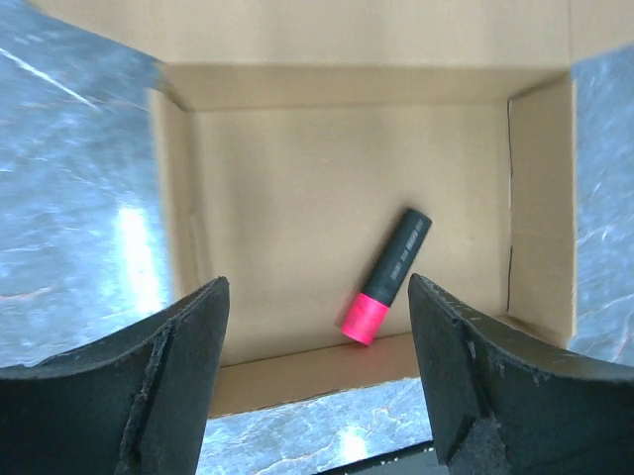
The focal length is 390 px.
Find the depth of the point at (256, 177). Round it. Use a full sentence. The depth of the point at (256, 177) is 27 cm.
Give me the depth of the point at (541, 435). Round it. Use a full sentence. In camera coordinates, the point at (541, 435) has a depth of 6 cm.
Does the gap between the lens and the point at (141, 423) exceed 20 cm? no
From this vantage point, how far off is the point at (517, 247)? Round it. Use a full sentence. Looking through the camera, the point at (517, 247) is about 32 cm away.
